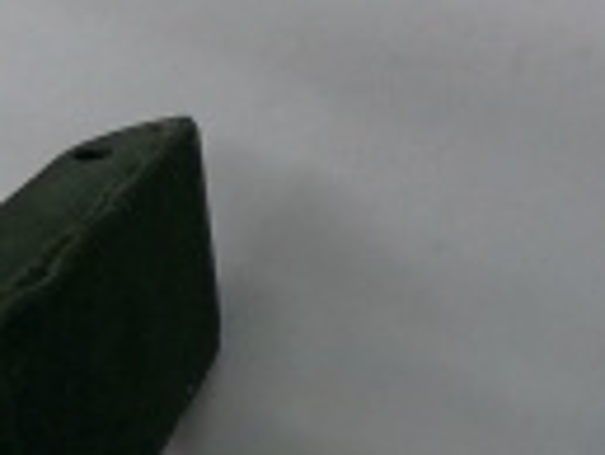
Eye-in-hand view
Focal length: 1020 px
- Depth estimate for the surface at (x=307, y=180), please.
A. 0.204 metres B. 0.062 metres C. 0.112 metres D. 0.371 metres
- C.
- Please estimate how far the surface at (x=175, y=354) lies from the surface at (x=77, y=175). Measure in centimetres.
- 1.6 centimetres
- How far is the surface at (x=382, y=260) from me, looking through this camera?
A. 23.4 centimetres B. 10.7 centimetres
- B.
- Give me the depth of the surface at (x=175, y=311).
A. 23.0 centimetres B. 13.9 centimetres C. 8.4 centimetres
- C.
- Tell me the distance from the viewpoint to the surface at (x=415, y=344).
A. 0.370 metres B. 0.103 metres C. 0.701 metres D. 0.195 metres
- B.
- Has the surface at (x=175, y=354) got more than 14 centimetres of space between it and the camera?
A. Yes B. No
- B.
